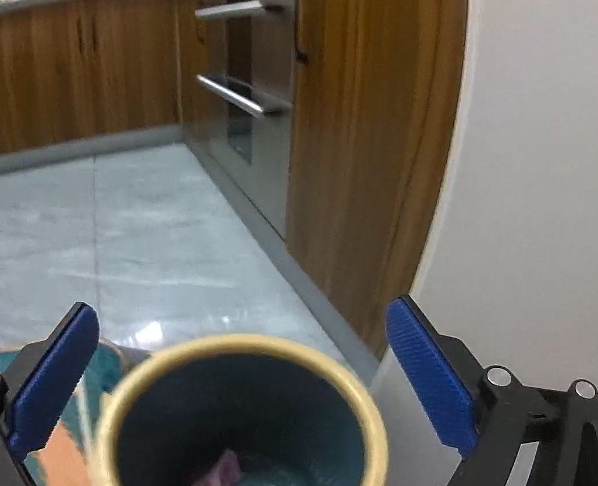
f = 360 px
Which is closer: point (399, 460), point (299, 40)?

Point (399, 460).

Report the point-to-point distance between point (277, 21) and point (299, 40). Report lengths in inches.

3.7 inches.

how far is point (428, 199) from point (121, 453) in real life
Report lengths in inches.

16.6 inches.

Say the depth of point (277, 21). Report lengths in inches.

23.2 inches.

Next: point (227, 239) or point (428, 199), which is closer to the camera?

Point (428, 199).

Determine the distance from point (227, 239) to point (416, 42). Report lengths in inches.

29.9 inches.

